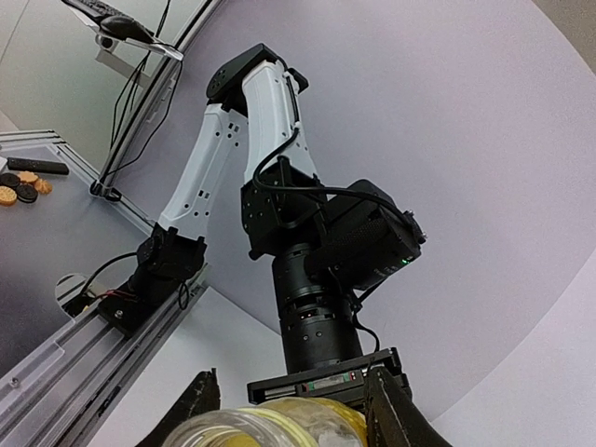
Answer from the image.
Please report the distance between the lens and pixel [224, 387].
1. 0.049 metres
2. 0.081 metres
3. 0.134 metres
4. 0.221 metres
2
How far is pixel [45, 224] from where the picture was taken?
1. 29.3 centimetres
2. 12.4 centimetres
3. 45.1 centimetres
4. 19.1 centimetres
3
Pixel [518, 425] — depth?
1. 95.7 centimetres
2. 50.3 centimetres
2
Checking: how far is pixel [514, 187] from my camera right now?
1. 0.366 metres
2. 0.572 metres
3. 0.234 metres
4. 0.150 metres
2
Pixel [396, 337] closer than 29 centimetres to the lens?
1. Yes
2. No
2
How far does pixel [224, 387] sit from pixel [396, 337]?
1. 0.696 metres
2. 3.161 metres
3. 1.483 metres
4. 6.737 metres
1
